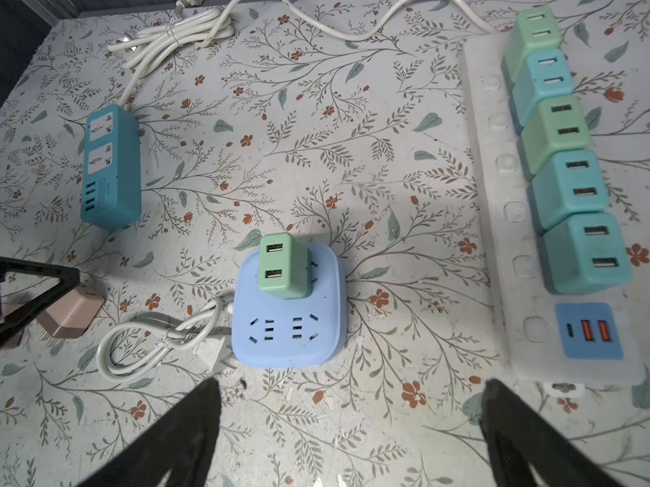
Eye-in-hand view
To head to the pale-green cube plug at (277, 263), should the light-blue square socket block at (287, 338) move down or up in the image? Up.
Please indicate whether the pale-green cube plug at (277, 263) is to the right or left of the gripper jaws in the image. Left.
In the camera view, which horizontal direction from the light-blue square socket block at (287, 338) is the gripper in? Right.
